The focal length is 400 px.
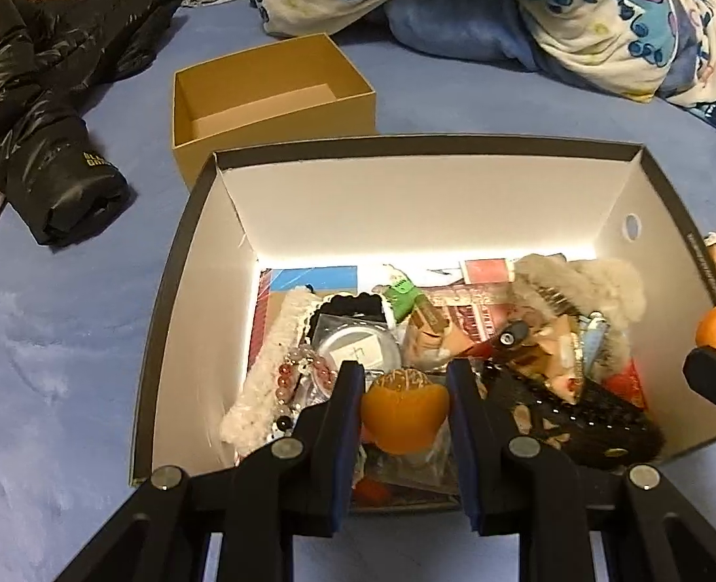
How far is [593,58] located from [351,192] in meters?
0.43

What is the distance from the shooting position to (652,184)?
0.22 metres

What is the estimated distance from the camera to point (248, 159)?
9.77 inches

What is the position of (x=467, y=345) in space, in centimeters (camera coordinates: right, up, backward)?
(7.4, -3.8, -26.5)

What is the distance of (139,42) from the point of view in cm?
56.3

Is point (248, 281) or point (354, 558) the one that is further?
point (248, 281)

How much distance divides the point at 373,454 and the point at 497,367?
92mm

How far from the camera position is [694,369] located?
9.8 cm

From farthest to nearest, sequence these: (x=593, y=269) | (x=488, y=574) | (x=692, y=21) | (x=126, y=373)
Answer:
(x=692, y=21), (x=126, y=373), (x=593, y=269), (x=488, y=574)

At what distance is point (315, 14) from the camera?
488 millimetres

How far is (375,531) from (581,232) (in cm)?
28.2

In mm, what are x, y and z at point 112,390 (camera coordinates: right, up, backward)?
(-201, -82, -276)

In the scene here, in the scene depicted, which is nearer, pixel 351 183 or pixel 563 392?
pixel 563 392

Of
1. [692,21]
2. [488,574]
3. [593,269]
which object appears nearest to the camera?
[488,574]

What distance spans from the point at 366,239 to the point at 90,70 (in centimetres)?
59.6

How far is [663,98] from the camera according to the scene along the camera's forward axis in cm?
45.9

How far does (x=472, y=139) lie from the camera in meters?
0.23

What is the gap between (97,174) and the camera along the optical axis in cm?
33.4

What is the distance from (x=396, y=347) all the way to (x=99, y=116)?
60.9 centimetres

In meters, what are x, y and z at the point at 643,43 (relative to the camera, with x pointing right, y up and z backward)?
(0.387, 0.343, -0.373)

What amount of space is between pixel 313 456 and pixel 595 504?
59 millimetres

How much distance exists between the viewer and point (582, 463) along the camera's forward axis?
20.2cm
